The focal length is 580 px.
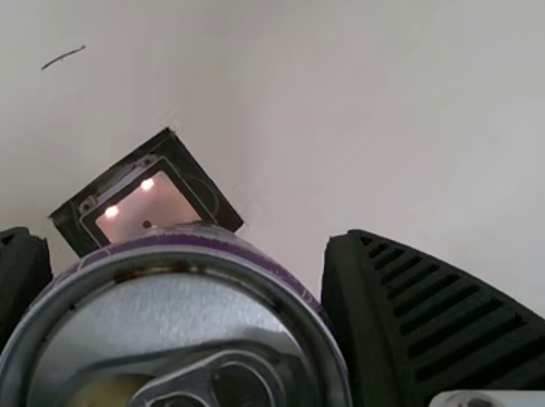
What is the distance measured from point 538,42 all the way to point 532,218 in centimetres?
9.2

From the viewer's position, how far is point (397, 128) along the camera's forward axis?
29.5 centimetres

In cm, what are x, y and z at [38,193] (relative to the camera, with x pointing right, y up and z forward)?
(-10.8, 0.5, 26.0)

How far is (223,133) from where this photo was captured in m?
0.278

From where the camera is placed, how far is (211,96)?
0.911 ft

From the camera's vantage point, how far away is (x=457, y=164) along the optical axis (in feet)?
0.983

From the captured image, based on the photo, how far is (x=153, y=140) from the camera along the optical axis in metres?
0.271

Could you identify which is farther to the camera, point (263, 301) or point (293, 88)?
point (293, 88)

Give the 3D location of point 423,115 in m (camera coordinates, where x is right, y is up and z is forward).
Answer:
(0.075, 0.044, 0.297)

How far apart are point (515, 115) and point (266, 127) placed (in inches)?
5.13

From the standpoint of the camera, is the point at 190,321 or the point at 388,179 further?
the point at 388,179

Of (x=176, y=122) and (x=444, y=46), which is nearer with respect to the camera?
(x=176, y=122)

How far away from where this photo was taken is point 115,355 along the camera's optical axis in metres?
0.092

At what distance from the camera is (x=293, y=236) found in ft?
0.924

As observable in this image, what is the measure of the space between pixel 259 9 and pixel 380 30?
0.062 meters

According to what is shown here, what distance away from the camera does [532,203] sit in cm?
30.6
